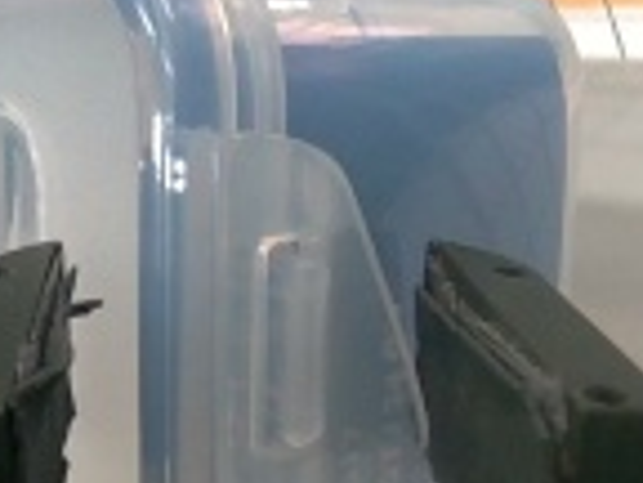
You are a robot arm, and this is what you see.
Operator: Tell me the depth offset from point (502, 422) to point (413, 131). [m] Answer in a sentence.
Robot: It's 0.020m deeper.
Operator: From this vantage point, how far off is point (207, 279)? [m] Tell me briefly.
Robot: 0.088m from the camera.
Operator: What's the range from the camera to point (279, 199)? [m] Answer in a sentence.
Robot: I'd estimate 0.091m.
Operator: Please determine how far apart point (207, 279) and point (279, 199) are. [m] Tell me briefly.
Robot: Looks like 0.010m.
